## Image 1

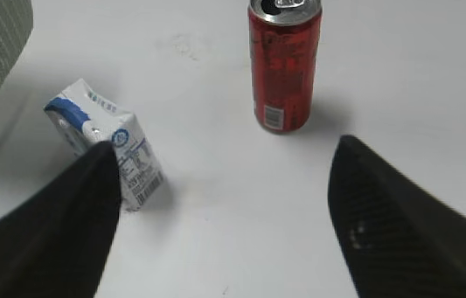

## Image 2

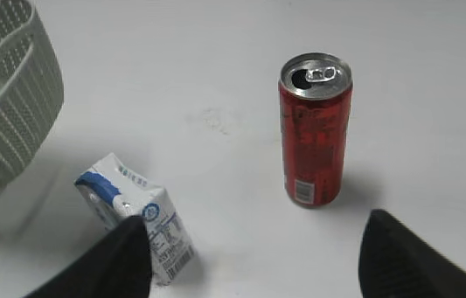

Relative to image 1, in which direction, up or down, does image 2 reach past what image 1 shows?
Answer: up
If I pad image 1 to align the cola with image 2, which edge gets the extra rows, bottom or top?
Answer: top
